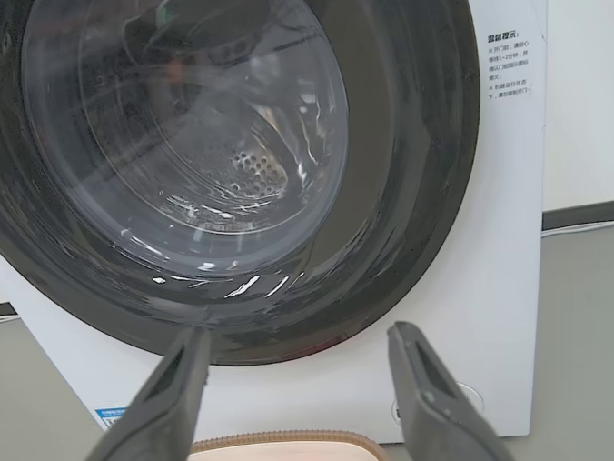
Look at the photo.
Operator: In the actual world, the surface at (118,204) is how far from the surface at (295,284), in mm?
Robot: 213 mm.
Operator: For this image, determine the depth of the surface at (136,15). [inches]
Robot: 15.5 in.
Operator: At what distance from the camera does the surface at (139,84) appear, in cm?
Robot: 43.0 cm.
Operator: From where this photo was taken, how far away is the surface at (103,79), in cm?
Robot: 42.7 cm.
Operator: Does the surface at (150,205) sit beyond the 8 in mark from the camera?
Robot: Yes.
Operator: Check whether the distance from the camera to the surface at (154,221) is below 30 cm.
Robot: No.
